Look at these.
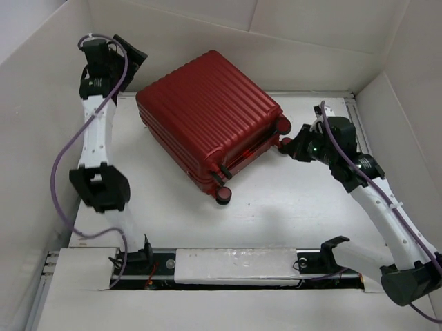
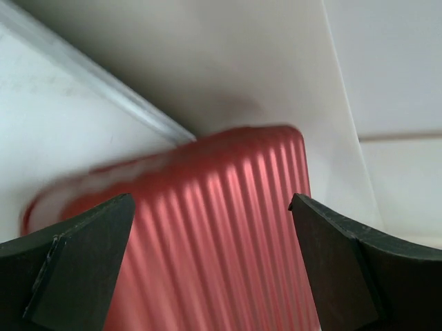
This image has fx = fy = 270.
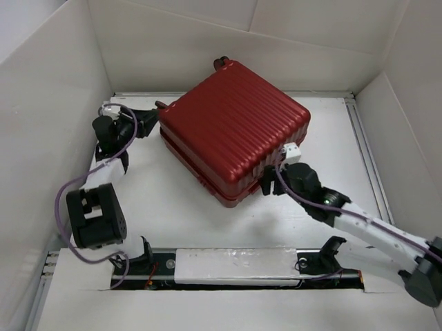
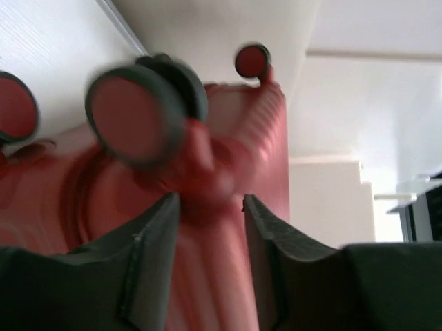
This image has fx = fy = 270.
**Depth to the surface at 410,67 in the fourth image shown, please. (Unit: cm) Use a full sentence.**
From where the picture was taken, the surface at 410,67 in the fourth image shown is about 57.6 cm away.

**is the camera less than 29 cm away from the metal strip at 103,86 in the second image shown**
No

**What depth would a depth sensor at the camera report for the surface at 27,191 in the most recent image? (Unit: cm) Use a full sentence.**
The camera sees the surface at 27,191 in the most recent image at a depth of 18.1 cm.

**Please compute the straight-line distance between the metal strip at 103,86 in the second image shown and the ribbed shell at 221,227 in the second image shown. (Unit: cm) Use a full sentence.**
The straight-line distance between the metal strip at 103,86 in the second image shown and the ribbed shell at 221,227 in the second image shown is 32.7 cm.

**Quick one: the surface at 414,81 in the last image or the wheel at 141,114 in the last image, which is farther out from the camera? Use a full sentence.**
Comparing the wheel at 141,114 in the last image with the surface at 414,81 in the last image, the object at greater depth is the surface at 414,81 in the last image.

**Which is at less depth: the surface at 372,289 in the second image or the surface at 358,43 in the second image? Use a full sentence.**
Out of the surface at 372,289 in the second image and the surface at 358,43 in the second image, closest to the camera is the surface at 372,289 in the second image.

